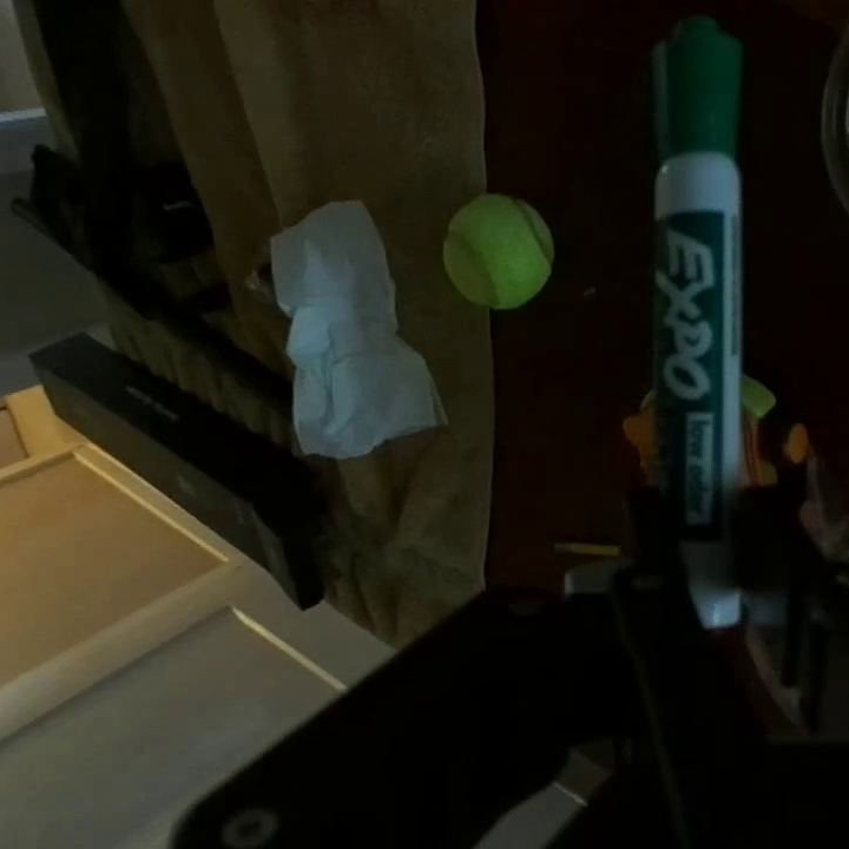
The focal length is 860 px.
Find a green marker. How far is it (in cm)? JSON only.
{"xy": [695, 60], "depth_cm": 16.4}
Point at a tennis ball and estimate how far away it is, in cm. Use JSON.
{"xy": [495, 251], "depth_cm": 46.4}
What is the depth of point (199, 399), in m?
0.86
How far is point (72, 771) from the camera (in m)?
2.08
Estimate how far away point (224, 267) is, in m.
0.72
